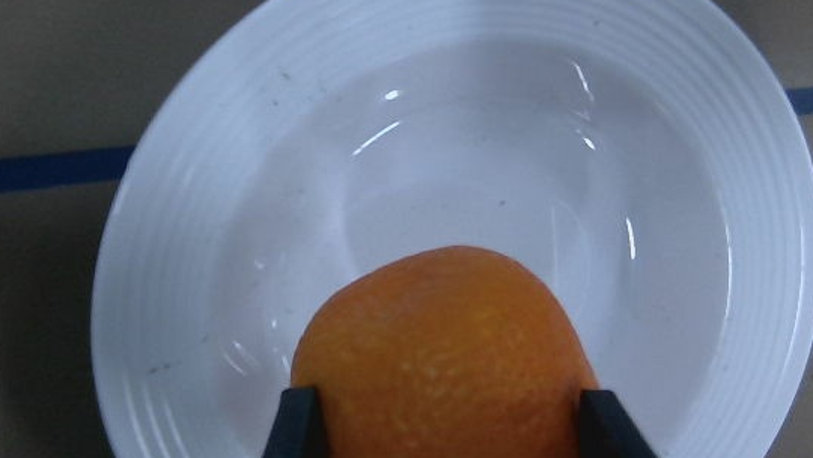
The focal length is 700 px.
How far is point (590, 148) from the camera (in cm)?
22.3
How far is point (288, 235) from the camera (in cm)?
20.5
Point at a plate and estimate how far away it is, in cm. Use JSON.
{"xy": [515, 91], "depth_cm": 21.0}
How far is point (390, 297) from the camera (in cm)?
16.2
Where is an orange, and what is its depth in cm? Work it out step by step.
Pixel: (444, 362)
Edges: (318, 390), (580, 390)
Size in pixels = 580 - 318 = 262 px
True size ≈ 5.7 cm
Distance from the camera = focal length · true size / size in pixels = 700 · 5.7 / 262 = 15.2 cm
